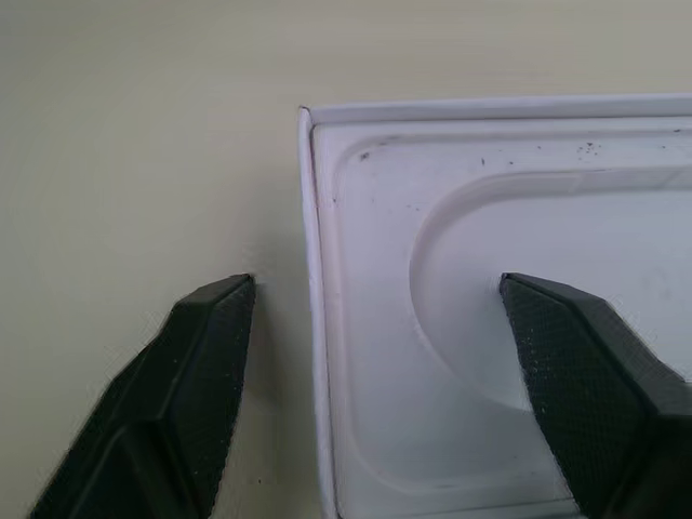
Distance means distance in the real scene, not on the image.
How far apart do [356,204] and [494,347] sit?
0.05m

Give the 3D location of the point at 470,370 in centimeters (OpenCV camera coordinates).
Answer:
(3.0, 2.5, 9.7)

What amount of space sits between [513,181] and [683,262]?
54 millimetres

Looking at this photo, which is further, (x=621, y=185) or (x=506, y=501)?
(x=621, y=185)

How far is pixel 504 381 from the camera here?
97 mm

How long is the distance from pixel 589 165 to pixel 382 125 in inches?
2.14

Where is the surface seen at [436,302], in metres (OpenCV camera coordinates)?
(0.023, 0.010, 0.102)

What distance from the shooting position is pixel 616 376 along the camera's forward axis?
0.06 meters

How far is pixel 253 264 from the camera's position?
0.357 ft

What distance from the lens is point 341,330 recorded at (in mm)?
90

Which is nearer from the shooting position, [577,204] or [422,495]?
[422,495]

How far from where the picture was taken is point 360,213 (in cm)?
9.8

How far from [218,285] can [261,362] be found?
0.02 m

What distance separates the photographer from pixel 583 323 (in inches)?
2.70

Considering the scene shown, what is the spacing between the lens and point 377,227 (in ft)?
0.32

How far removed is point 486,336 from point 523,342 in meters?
0.01

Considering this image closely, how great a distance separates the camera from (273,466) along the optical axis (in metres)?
0.10

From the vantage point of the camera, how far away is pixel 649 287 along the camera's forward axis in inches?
4.34

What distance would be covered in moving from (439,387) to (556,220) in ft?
0.19

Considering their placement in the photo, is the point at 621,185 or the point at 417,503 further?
the point at 621,185

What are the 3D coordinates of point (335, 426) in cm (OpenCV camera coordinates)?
(-0.1, 3.3, 8.4)
